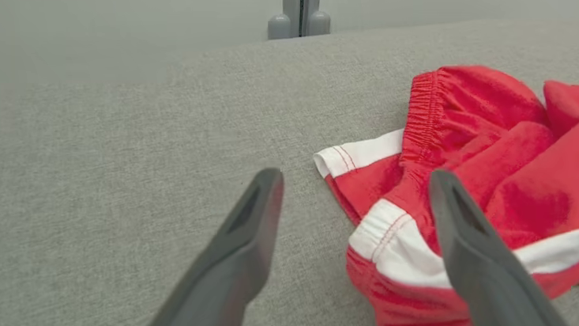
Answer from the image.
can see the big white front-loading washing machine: false
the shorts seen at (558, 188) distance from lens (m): 0.153
